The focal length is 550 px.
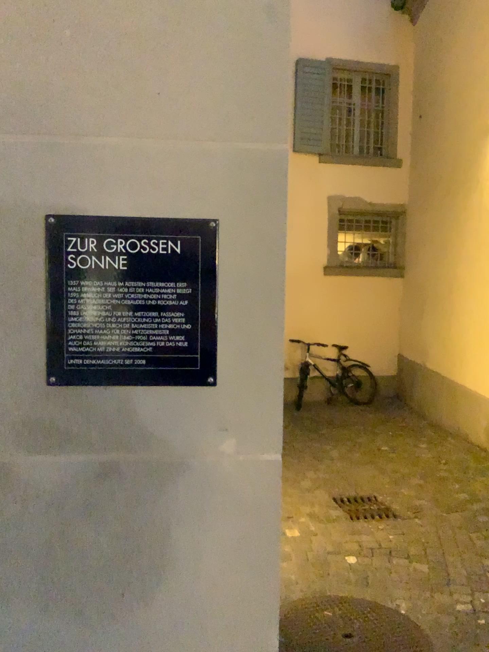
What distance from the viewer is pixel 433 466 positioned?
4832mm

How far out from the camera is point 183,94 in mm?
883

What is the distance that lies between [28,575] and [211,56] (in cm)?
91

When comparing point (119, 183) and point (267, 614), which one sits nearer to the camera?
point (119, 183)

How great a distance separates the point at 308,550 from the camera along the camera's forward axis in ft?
10.5

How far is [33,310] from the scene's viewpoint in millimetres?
897

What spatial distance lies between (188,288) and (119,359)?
0.54 ft

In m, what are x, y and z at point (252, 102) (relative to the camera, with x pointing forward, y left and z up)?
(0.89, -0.01, 0.35)

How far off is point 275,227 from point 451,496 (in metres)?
3.82

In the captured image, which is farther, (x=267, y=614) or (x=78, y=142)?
(x=267, y=614)

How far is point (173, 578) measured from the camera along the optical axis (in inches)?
36.7

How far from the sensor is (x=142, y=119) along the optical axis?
88cm

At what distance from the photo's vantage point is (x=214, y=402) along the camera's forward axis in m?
0.92

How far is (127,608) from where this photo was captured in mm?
930

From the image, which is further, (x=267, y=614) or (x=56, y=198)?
(x=267, y=614)

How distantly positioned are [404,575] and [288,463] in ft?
6.82

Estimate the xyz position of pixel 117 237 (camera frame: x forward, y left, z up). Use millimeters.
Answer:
(889, 206, 134)

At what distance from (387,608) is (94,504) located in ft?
7.20

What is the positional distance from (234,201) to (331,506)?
3456 millimetres

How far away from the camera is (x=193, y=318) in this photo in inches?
35.6

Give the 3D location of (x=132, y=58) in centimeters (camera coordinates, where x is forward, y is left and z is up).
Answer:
(88, 18, 42)
